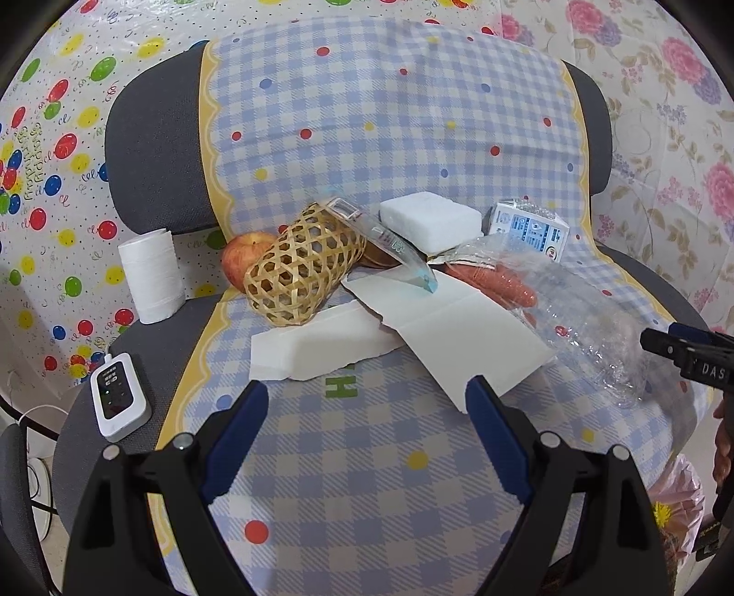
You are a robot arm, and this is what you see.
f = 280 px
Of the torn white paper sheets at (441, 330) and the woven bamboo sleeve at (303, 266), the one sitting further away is the woven bamboo sleeve.
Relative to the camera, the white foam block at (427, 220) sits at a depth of 0.270 m.
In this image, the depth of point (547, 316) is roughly 0.233 m.
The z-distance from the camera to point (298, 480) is 0.142 m.
